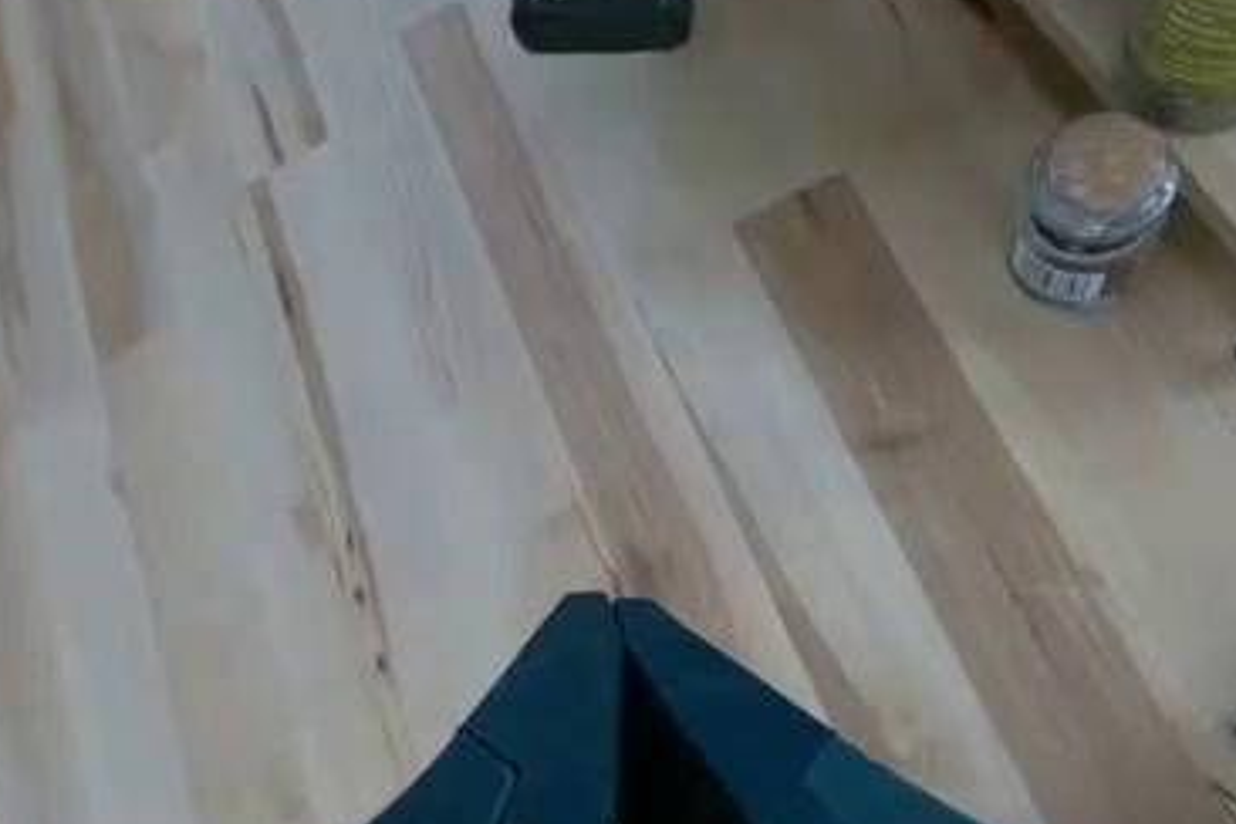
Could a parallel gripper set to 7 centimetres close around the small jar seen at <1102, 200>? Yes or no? Yes
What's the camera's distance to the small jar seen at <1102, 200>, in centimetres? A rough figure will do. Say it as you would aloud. Thirty centimetres
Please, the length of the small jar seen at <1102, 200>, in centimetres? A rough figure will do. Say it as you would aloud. Six centimetres
